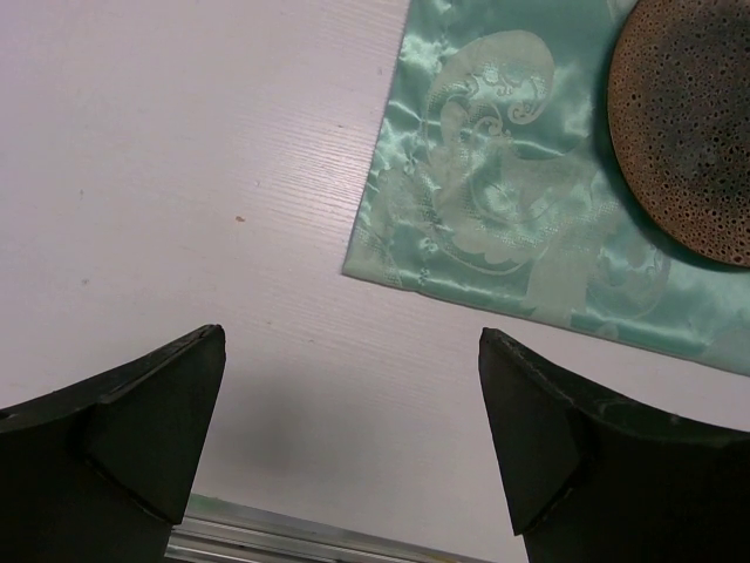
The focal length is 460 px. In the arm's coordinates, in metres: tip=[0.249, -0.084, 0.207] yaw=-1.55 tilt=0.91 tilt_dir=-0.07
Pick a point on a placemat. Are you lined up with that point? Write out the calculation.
Placemat: at (498, 208)
Where the gripper would land if lowered vertically: (329, 314)
Offset right in the image ≈ 0.127 m
Offset up in the image ≈ 0.080 m
Image right, in the arm's axes = (cos(yaw), sin(yaw)) = (cos(-1.55), sin(-1.55)) = (0.021, -1.000)
Image up, in the arm's axes = (-sin(yaw), cos(yaw)) = (1.000, 0.021)
Move = offset right * image right + offset up * image up = 0.127 * (0.021, -1.000) + 0.080 * (1.000, 0.021) = (0.083, -0.125) m
Goal = tip + move = (0.249, -0.084) + (0.083, -0.125) = (0.332, -0.209) m
Distance to move = sqrt(0.083^2 + (-0.125)^2) = 0.150 m
Lined up (within 0.02 m)? 0.150 >= 0.02, so no
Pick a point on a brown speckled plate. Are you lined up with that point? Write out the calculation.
Brown speckled plate: at (677, 102)
Where the gripper would land if lowered vertically: (329, 314)
Offset right in the image ≈ 0.267 m
Offset up in the image ≈ 0.164 m
Image right, in the arm's axes = (cos(yaw), sin(yaw)) = (cos(-1.55), sin(-1.55)) = (0.021, -1.000)
Image up, in the arm's axes = (-sin(yaw), cos(yaw)) = (1.000, 0.021)
Move = offset right * image right + offset up * image up = 0.267 * (0.021, -1.000) + 0.164 * (1.000, 0.021) = (0.170, -0.264) m
Goal = tip + move = (0.249, -0.084) + (0.170, -0.264) = (0.419, -0.348) m
Distance to move = sqrt(0.170^2 + (-0.264)^2) = 0.314 m
Lined up (within 0.02 m)? 0.314 >= 0.02, so no
